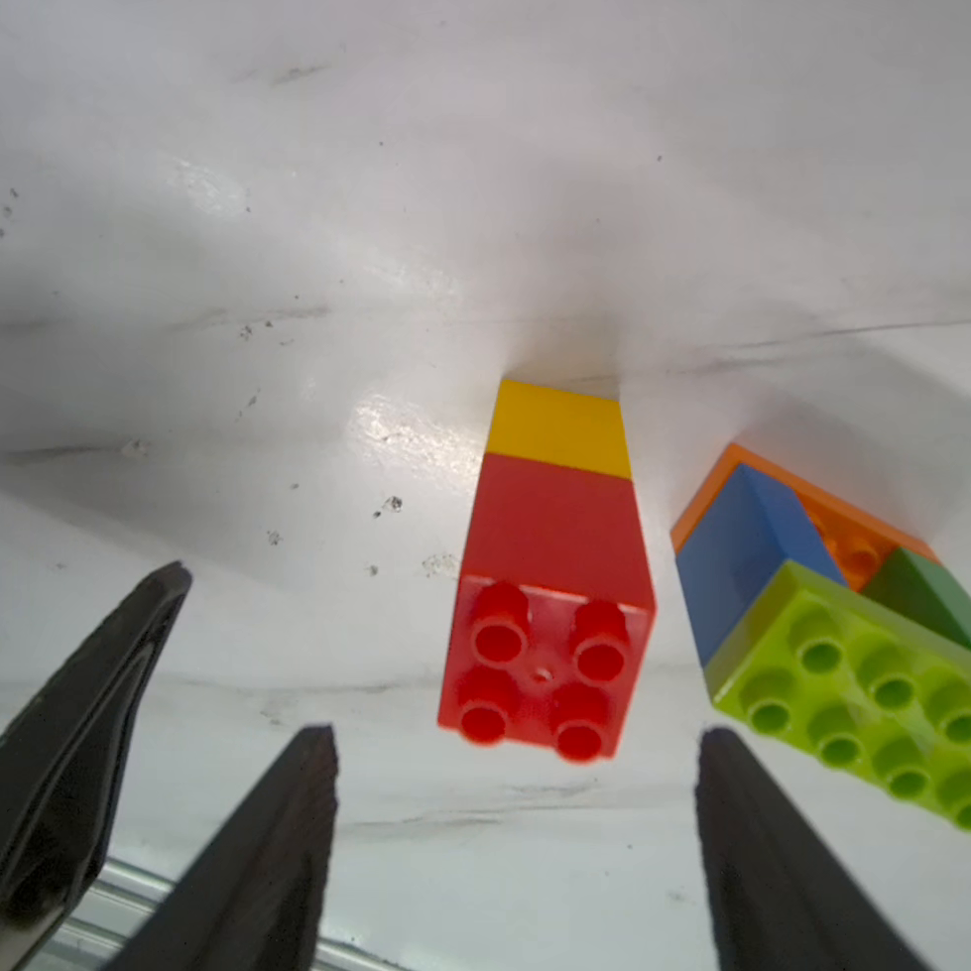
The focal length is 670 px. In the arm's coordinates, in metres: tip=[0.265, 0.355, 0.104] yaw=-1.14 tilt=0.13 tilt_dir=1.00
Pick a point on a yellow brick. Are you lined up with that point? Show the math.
Yellow brick: at (553, 427)
Going straight down, the gripper lands at: (525, 712)
Error right in the picture ≈ 0.003 m
Error up in the picture ≈ 0.023 m
Picture right, in the arm's axes = (cos(yaw), sin(yaw)) = (cos(-1.14), sin(-1.14)) = (0.418, -0.909)
Picture up, in the arm's axes = (-sin(yaw), cos(yaw)) = (0.909, 0.418)
Move = error right × picture right + error up × picture up = 0.003 × (0.418, -0.909) + 0.023 × (0.909, 0.418) = (0.022, 0.007) m
Target = tip + move = (0.265, 0.355) + (0.022, 0.007) = (0.287, 0.362) m
Length of the move = √(0.022² + 0.007²) = 0.023 m
Lined up (within 0.02 m)? 0.023 ≥ 0.02, so no
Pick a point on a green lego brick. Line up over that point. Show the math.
Green lego brick: at (838, 679)
Going straight down, the gripper lands at: (525, 712)
Error right in the picture ≈ 0.059 m
Error up in the picture ≈ -0.011 m, ignoring height (the point only appears above the landing spot because of the viewpoint)
Picture right, in the arm's axes = (cos(yaw), sin(yaw)) = (cos(-1.14), sin(-1.14)) = (0.418, -0.909)
Picture up, in the arm's axes = (-sin(yaw), cos(yaw)) = (0.909, 0.418)
Move = error right × picture right + error up × picture up = 0.059 × (0.418, -0.909) + (-0.011) × (0.909, 0.418) = (0.015, -0.058) m
Target = tip + move = (0.265, 0.355) + (0.015, -0.058) = (0.280, 0.297) m
Length of the move = √(0.015² + (-0.058)²) = 0.060 m
Lined up before the move (within 0.02 m)? 0.060 ≥ 0.02, so no
